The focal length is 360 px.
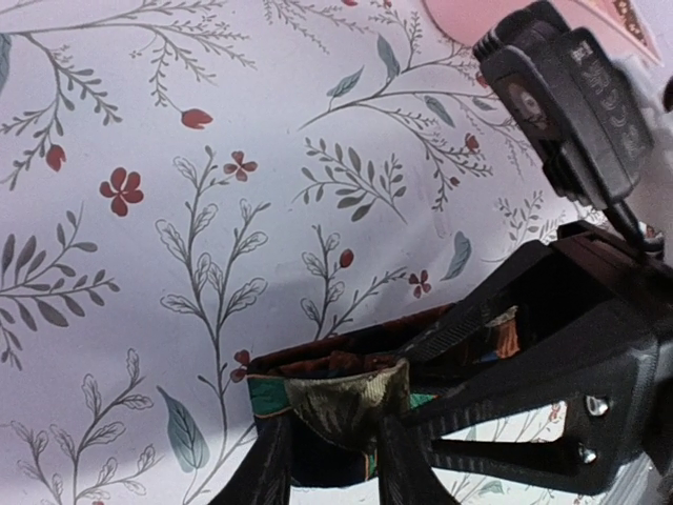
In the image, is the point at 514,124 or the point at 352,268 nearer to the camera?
the point at 352,268

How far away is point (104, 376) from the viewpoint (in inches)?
4.03

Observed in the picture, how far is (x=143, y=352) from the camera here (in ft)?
0.36

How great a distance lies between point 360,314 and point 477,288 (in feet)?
0.16

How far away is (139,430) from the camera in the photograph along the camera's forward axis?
104 mm

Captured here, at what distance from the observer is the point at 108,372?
0.10 meters

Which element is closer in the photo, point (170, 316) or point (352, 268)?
point (170, 316)

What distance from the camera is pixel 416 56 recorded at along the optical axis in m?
0.18

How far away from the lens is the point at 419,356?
12.6 cm

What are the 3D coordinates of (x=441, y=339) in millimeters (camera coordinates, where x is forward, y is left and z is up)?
(125, -39, -34)

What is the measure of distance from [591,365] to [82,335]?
0.496 ft

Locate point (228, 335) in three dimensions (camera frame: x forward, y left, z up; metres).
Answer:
(0.123, 0.038, -0.031)

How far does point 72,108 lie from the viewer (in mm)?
105

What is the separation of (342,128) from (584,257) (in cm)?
11.1

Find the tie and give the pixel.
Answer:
(342, 404)

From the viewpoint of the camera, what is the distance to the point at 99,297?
10.5cm

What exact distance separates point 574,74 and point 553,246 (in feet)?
0.24
